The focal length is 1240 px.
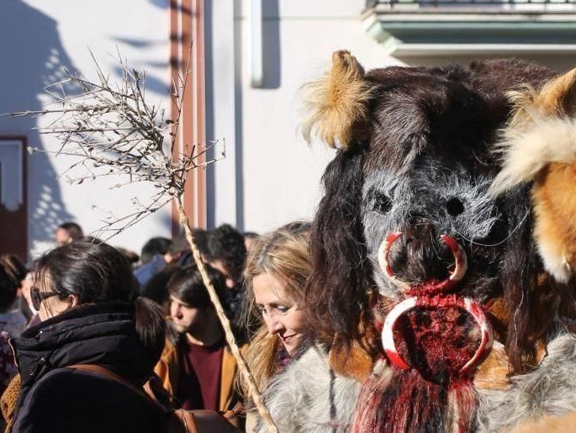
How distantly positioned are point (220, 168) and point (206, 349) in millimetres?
5770

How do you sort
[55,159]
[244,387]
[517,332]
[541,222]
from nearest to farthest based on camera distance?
[541,222]
[517,332]
[244,387]
[55,159]

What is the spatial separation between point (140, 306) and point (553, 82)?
157 centimetres

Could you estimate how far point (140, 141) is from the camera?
2893 mm

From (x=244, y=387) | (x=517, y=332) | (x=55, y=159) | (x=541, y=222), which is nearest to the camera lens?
(x=541, y=222)

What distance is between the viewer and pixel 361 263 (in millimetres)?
2757

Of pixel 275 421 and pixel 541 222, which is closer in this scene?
pixel 541 222

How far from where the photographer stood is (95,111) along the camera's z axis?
277cm

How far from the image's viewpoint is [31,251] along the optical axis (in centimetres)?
1075

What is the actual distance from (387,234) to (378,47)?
324 inches

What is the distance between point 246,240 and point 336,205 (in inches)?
172

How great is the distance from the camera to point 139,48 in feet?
34.8

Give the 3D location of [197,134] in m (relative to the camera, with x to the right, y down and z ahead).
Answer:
(-0.76, -0.69, 10.49)

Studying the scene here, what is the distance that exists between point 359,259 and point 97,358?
2.71 ft

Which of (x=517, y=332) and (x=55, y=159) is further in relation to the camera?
(x=55, y=159)

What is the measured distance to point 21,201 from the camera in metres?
10.8

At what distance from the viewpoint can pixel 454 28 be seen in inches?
411

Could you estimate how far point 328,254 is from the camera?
9.14 ft

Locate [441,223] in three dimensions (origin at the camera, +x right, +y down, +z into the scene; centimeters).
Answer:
(33, 2, 268)

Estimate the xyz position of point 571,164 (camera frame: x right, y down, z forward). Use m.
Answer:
(0.43, -0.08, 1.89)

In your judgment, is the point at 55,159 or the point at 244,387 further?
the point at 55,159

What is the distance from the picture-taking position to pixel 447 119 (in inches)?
107

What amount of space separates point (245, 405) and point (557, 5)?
7975 mm
